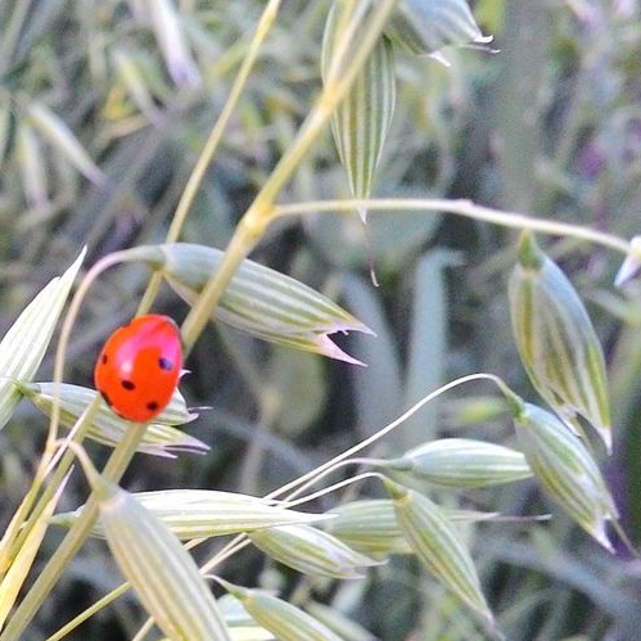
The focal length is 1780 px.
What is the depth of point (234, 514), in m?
0.135
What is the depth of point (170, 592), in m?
0.117
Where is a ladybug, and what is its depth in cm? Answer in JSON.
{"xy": [139, 366], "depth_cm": 11.1}
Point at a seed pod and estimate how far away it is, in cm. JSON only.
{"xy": [180, 605], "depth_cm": 11.7}
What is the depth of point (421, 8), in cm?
12.0
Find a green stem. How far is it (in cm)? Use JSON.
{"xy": [460, 212], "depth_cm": 11.2}
